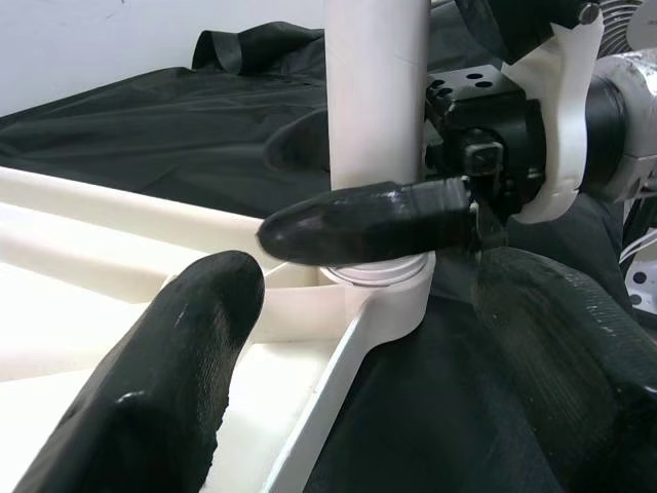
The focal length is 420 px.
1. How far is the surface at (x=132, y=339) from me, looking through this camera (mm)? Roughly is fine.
64 millimetres
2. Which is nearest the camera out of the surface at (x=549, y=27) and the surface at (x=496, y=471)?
the surface at (x=549, y=27)
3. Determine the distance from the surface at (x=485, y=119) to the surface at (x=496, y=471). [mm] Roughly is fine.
121 millimetres
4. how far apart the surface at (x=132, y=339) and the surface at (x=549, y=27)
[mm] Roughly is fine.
132 millimetres
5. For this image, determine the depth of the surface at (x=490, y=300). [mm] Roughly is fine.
92 millimetres
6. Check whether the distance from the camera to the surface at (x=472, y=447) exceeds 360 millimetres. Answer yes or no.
no
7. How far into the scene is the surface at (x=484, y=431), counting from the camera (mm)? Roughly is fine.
154 millimetres
